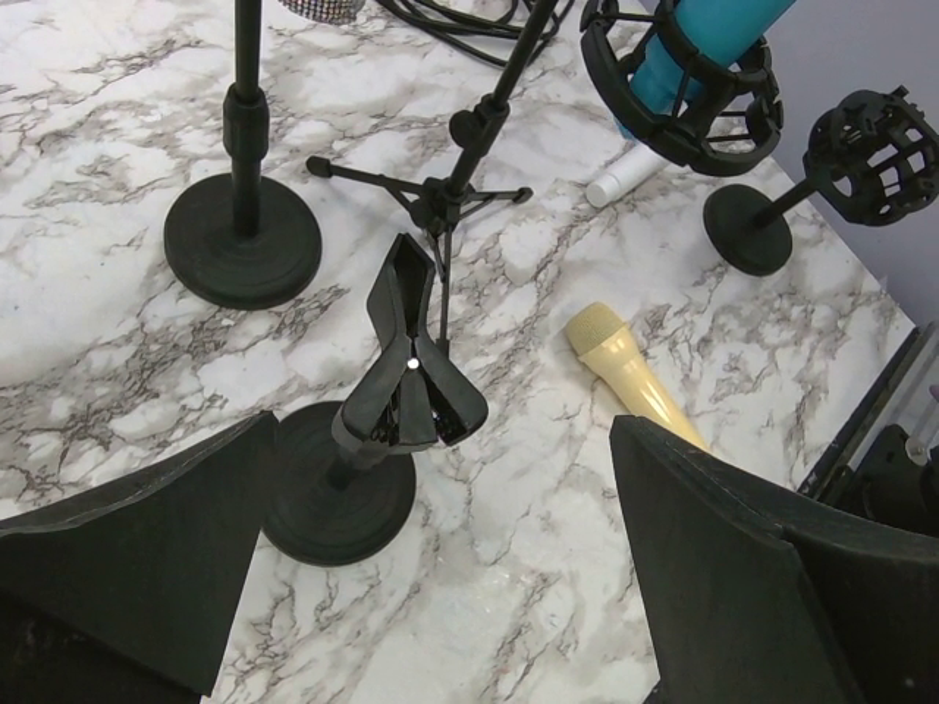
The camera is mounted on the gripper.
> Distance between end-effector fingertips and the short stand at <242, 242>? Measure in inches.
12.8
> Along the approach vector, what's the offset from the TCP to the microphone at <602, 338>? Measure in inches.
8.9
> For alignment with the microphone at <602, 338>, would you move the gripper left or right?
right
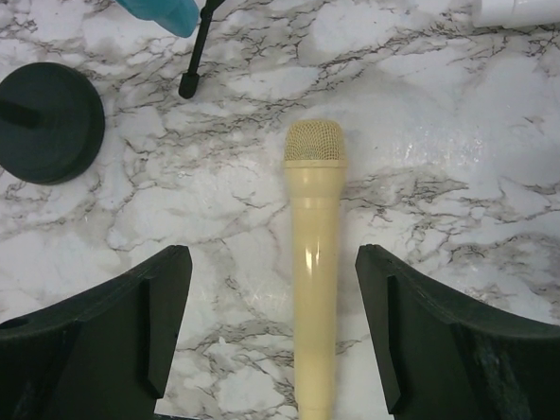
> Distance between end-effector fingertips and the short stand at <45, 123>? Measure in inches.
11.3
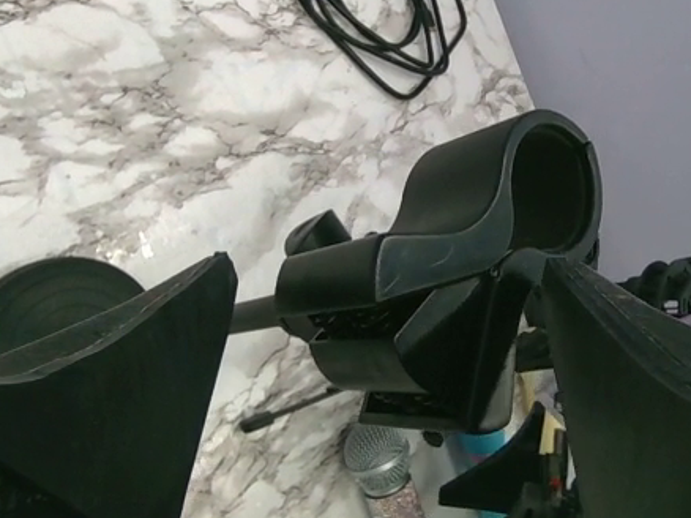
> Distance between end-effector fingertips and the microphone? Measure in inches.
14.1
